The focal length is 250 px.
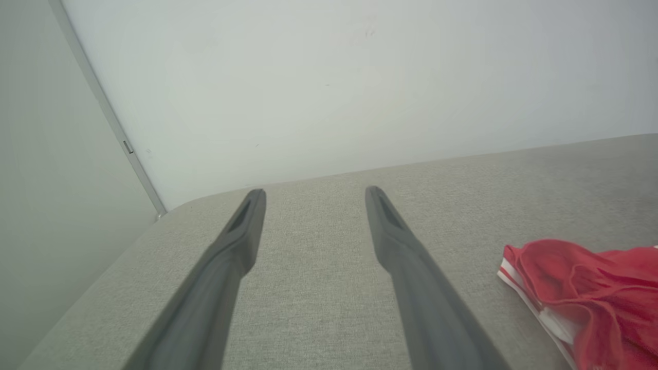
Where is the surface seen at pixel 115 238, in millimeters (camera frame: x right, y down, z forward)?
(-535, 150, 603)

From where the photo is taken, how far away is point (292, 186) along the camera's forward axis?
1.666 ft

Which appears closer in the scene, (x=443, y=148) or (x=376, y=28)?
(x=376, y=28)

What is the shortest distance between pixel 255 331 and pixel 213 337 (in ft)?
0.66

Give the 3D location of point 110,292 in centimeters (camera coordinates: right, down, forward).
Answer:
(-29.1, 15.2, 31.6)

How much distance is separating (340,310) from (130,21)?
0.74m

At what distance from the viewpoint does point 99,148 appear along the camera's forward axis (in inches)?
23.25

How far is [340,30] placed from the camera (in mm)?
547

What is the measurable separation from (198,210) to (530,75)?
0.78m

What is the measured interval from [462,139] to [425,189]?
0.33 metres

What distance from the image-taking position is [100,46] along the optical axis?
0.57m

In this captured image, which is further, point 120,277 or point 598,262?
point 120,277

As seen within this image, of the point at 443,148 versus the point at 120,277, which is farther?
the point at 443,148

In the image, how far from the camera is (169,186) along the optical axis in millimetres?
743

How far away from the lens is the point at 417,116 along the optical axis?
2.021 feet

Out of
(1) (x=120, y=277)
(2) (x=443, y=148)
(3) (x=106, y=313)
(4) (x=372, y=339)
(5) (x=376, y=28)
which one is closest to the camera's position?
(4) (x=372, y=339)

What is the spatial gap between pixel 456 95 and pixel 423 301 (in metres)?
0.64

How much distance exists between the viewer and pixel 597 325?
13.8 cm

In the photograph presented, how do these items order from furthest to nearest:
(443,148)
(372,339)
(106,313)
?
(443,148) → (106,313) → (372,339)

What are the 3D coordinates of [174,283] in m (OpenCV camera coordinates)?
(-0.192, 0.130, 0.302)

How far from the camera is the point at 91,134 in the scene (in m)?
0.58

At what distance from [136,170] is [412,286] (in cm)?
84.7

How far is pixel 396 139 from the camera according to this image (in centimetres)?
64.0
